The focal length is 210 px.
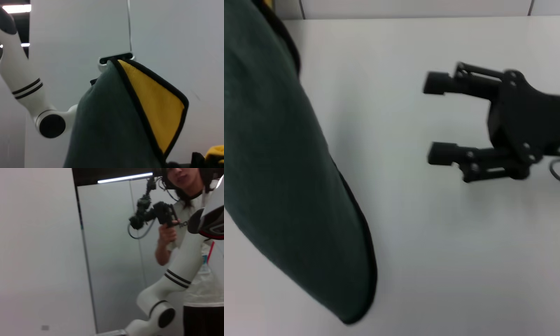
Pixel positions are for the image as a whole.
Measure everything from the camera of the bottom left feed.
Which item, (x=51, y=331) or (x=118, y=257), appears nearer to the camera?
(x=51, y=331)

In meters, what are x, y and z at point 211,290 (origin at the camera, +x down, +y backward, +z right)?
(0.177, -1.025, 0.485)

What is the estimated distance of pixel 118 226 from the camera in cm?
156.8

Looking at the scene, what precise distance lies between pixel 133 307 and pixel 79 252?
2.513 ft

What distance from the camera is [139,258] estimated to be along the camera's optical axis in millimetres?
1546

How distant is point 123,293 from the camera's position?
1.535m

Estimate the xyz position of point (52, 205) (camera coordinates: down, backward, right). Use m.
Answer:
(-0.206, -0.925, -0.246)

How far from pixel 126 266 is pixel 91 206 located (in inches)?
20.22

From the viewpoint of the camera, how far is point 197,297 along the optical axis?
106.0 centimetres

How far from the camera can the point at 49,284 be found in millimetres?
914

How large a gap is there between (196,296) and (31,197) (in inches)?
35.22

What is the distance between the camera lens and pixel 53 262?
3.025ft

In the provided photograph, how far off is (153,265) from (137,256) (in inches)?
5.25

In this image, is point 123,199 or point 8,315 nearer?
point 8,315

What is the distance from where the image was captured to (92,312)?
37.12 inches

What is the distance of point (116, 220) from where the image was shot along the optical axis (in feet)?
5.157
